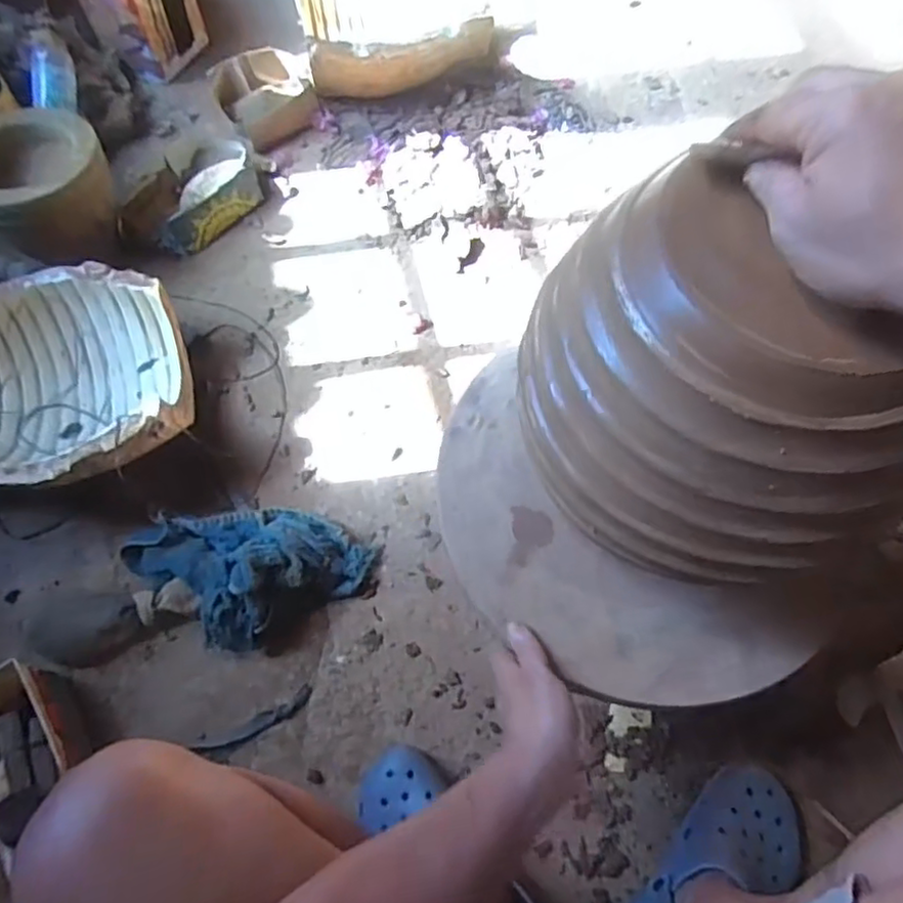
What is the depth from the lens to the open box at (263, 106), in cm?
127.4
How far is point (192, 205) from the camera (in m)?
1.141
